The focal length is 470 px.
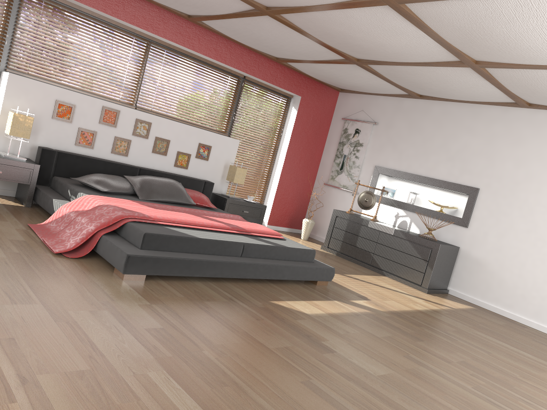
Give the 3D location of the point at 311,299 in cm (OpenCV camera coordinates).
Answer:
(31, 79, 396)

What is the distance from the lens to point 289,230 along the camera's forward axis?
7.73 metres

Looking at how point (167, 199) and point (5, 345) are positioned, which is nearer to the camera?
point (5, 345)

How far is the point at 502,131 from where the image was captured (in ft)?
18.9

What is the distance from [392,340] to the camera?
342 cm

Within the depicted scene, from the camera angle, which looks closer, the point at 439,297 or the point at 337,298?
the point at 337,298

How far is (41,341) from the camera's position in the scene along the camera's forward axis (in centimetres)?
207

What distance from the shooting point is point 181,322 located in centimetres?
271

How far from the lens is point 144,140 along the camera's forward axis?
5628 millimetres

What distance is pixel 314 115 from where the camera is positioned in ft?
24.6

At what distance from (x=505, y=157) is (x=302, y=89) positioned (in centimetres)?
303

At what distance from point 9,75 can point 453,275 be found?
214 inches

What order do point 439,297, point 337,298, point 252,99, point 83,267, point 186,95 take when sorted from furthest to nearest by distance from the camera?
1. point 252,99
2. point 186,95
3. point 439,297
4. point 337,298
5. point 83,267

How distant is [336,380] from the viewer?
8.16ft

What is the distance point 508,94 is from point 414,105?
1.75m

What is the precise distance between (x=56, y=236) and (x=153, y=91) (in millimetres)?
2857

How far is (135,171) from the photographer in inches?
215

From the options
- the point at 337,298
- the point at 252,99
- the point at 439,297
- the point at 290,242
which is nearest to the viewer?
the point at 337,298

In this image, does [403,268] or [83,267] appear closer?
[83,267]

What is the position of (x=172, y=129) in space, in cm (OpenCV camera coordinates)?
(-124, -93, 583)

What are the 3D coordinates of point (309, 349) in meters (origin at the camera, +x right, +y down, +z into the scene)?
(0.22, 0.86, 2.82)

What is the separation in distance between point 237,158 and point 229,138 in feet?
1.88

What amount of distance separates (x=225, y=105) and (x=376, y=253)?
288 centimetres
